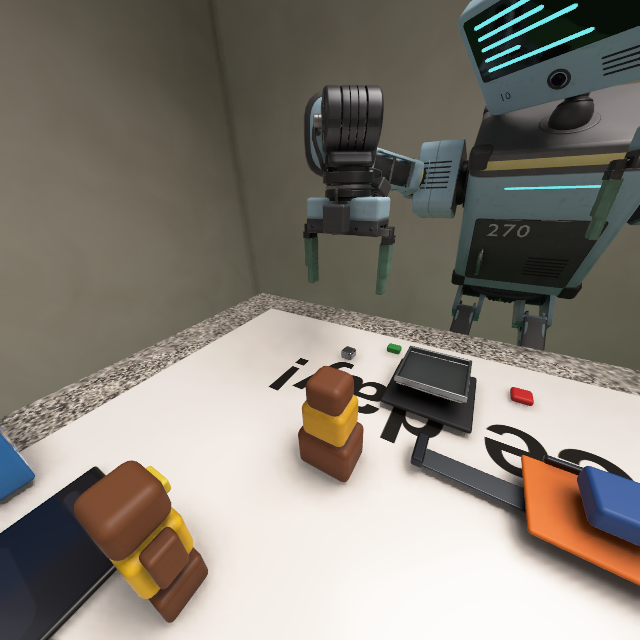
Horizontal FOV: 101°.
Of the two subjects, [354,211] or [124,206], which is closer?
[354,211]

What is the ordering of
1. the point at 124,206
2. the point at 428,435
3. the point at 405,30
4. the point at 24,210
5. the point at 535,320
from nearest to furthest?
the point at 428,435
the point at 535,320
the point at 24,210
the point at 405,30
the point at 124,206

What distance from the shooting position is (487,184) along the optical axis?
630 mm

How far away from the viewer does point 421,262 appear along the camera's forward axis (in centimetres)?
179.5

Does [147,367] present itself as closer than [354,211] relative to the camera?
No

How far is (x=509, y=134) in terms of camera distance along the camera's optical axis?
0.593 meters

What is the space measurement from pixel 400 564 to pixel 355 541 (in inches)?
1.74

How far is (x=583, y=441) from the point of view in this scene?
354 millimetres

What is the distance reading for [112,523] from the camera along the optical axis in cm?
17.3

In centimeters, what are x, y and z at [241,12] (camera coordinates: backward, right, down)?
(-173.6, -52.2, -204.3)

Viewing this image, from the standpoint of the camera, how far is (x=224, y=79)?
6.522ft

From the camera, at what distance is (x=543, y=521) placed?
24.7 cm

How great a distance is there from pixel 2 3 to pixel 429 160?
6.281 ft

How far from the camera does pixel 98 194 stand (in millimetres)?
1499

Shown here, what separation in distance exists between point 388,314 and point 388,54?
1.568m

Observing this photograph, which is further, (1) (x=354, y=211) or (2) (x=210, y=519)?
(1) (x=354, y=211)

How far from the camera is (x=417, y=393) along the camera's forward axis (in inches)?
16.66

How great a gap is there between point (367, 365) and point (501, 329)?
5.302 feet

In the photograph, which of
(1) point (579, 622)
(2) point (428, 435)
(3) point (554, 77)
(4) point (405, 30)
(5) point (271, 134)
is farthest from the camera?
(5) point (271, 134)

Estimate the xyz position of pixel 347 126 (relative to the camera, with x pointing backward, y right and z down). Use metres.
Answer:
(-0.307, 0.032, -0.227)

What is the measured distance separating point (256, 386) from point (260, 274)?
2.287 metres

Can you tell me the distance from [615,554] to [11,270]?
2.098 meters

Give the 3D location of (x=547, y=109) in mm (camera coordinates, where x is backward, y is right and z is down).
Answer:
(-601, 523, -484)
